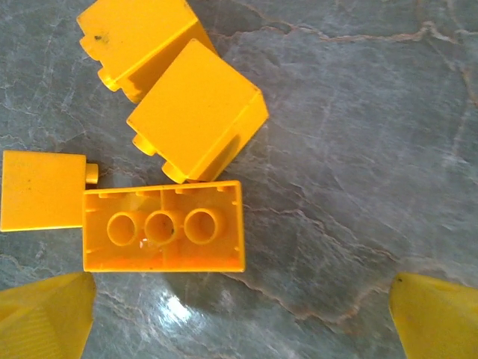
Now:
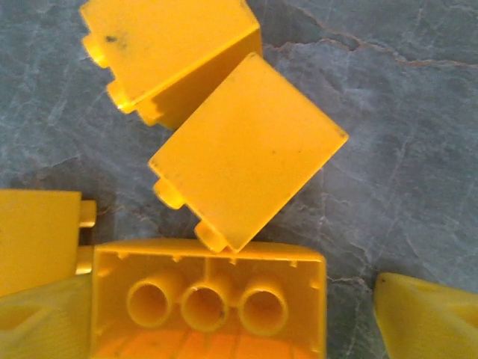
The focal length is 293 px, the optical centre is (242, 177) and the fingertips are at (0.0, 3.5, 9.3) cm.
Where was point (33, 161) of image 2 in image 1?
[52, 139]
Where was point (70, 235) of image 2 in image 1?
[79, 187]
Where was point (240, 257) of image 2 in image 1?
[184, 187]
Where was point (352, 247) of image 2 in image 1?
[292, 186]
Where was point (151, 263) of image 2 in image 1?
[124, 200]
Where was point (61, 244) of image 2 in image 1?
[72, 194]
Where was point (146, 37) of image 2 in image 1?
[121, 34]
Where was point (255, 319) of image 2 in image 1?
[199, 235]
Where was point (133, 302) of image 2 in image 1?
[111, 229]
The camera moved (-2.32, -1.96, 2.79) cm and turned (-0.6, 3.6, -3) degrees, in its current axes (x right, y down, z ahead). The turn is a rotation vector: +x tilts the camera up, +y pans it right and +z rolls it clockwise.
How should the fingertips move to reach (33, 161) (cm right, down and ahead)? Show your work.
In image 1: (52, 139)
Lens distortion: small
Corrected for the turn = (52, 139) rotated by (0.6, -3.6, 3) degrees = (27, 123)
Parallax in y = 123 - 161 = -38 px
Pixels from centre = 123 - 177 = -54 px
Depth = (focal length * move down - pixels from centre * move ahead) / parallax = (293 * (-1.96) - (-54) * 2.79) / (-38) = (-574.28 - (-150.66)) / (-38) = -423.62 / (-38) = 11.1 cm
Right of the camera = (x - centre x) * depth / focal length = (33 - 242) * 11.1 / 293 = -7.9 cm
Down from the camera = (y - centre y) * depth / focal length = (161 - 177) * 11.1 / 293 = -0.6 cm
From the fingertips = (right, down, depth) - fingertips = (-7.9, -0.6, 11.1) - (0.0, 3.5, 9.3) = (-7.9, -4.1, 1.8) cm
Would closing now pinch that exact spot? no
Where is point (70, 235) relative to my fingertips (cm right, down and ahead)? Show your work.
In image 1: (79, 187)
Lens distortion: small
Corrected for the turn = (79, 187) rotated by (0.6, -3.6, 3) degrees = (54, 175)
Parallax in y = 175 - 235 = -60 px
Pixels from centre = 175 - 177 = -2 px
Depth = (focal length * move down - pixels from centre * move ahead) / parallax = (293 * (-1.96) - (-2) * 2.79) / (-60) = (-574.28 - (-5.58)) / (-60) = -568.7 / (-60) = 9.5 cm
Right of the camera = (x - centre x) * depth / focal length = (70 - 242) * 9.5 / 293 = -5.6 cm
Down from the camera = (y - centre y) * depth / focal length = (235 - 177) * 9.5 / 293 = 1.9 cm
From the fingertips = (right, down, depth) - fingertips = (-5.6, 1.9, 9.5) - (0.0, 3.5, 9.3) = (-5.6, -1.6, 0.2) cm
Would closing now pinch that exact spot? no
